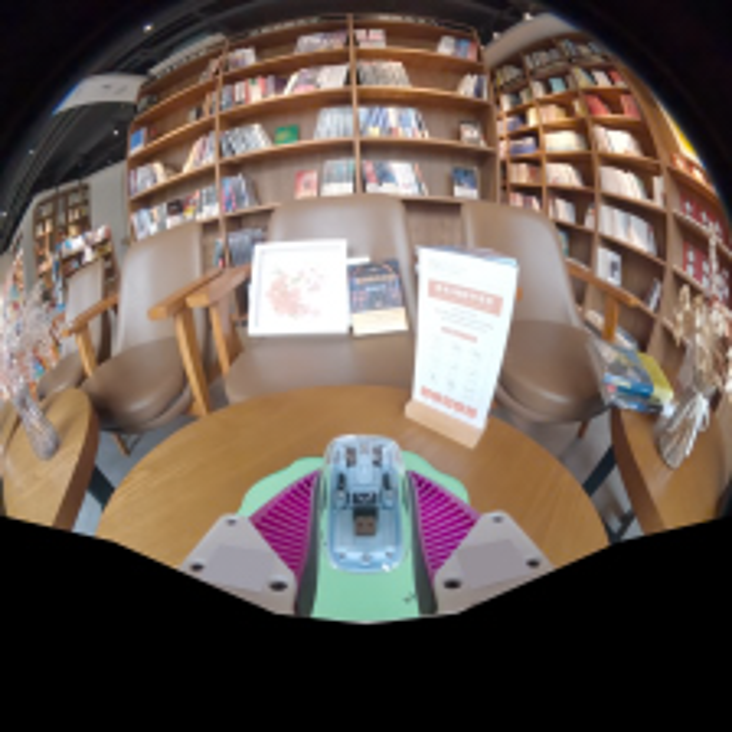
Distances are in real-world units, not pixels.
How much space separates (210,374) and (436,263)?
0.823 meters

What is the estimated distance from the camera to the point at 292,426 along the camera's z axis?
369 millimetres

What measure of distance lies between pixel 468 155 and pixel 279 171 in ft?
4.369

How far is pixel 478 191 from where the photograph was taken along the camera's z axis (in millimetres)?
1691

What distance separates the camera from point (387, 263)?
82.5 centimetres

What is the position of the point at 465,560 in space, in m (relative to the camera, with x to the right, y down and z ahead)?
(0.031, 0.061, 0.069)

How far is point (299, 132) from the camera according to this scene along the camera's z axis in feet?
4.496

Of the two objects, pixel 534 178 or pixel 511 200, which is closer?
pixel 534 178

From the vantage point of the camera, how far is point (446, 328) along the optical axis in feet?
0.998

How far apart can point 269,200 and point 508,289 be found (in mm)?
2002

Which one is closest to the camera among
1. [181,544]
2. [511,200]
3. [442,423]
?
[181,544]

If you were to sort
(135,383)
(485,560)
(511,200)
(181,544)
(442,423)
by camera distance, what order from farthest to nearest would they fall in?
(511,200) → (135,383) → (442,423) → (181,544) → (485,560)

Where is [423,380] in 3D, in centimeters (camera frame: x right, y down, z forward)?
(7.3, 2.0, 36.0)

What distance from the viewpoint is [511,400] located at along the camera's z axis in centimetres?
64.6

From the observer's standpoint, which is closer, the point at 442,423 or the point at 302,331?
the point at 442,423

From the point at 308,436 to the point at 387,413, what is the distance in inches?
4.34

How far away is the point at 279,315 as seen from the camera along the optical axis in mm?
814

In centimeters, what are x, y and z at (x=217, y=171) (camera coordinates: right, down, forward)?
(-93.1, -120.8, 128.4)

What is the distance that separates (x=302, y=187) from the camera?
1.635 metres

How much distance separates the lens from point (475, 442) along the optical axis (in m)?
0.327

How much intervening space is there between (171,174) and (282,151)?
0.886 meters

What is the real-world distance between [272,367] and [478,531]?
0.646 metres

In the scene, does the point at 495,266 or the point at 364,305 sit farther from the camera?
the point at 364,305
